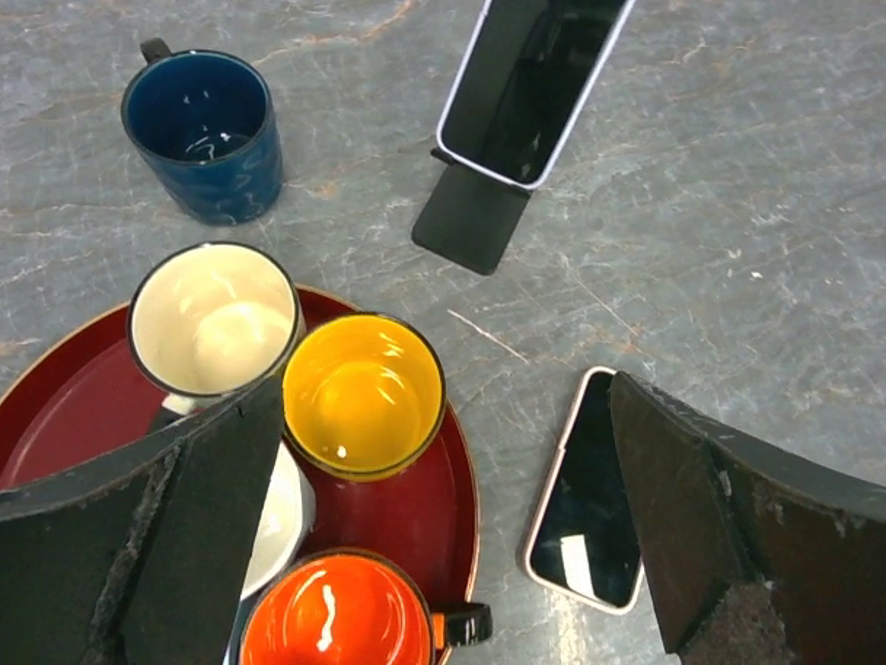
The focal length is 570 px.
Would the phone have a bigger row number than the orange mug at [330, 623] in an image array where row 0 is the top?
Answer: no
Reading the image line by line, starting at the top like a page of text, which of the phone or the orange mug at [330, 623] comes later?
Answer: the orange mug
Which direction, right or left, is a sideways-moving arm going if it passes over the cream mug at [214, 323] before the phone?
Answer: right
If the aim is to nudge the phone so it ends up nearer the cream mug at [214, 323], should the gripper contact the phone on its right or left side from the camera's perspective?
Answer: right
